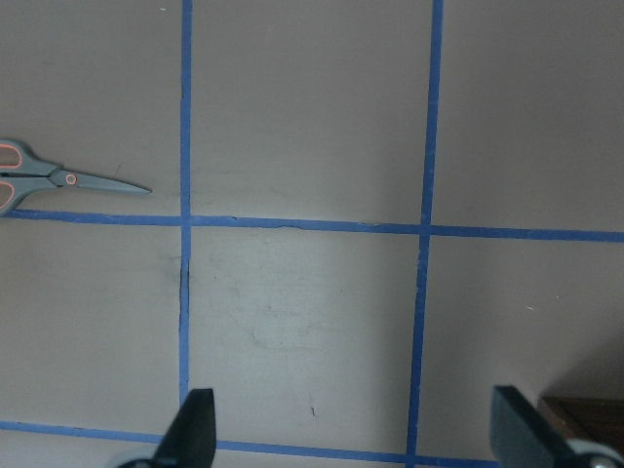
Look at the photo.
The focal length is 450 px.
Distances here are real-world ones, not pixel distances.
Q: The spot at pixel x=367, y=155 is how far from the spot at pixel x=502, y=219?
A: Around 14.6 centimetres
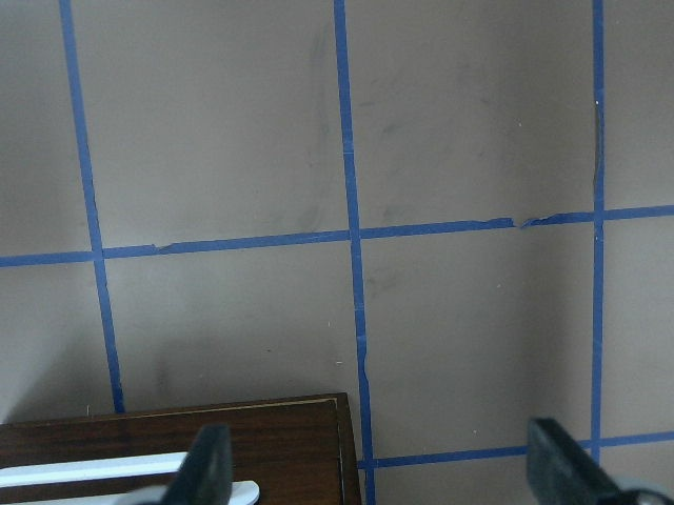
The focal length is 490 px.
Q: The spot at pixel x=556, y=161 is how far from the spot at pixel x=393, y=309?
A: Around 21.2 centimetres
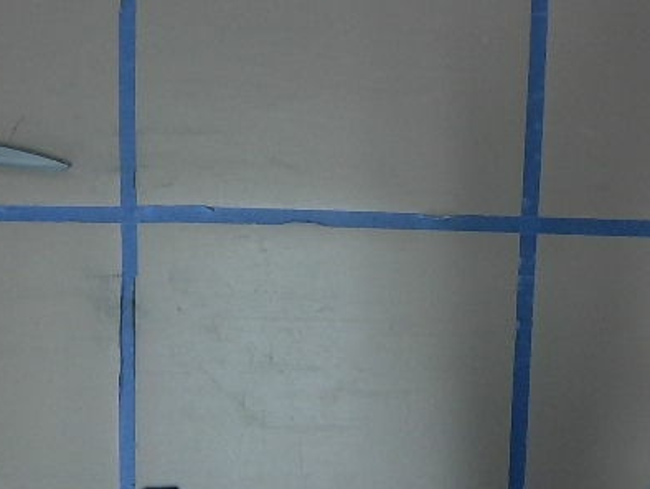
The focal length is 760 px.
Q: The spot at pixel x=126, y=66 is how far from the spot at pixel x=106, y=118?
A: Around 3.3 centimetres
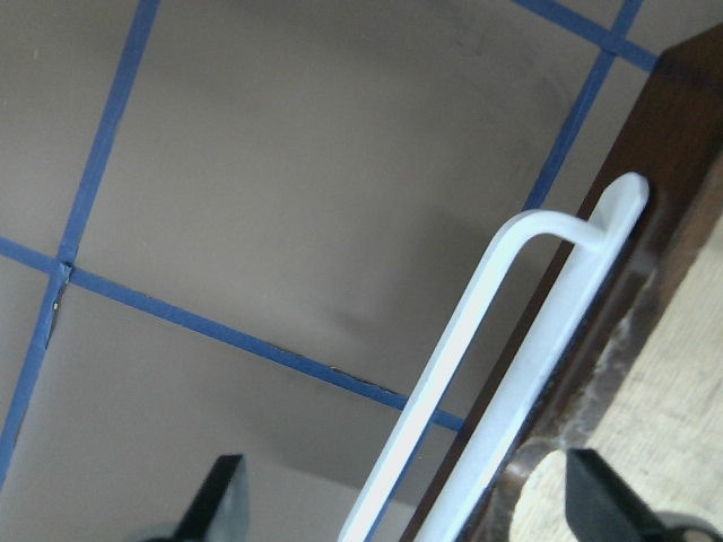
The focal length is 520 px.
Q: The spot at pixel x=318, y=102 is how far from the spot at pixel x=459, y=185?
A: Around 9.4 centimetres
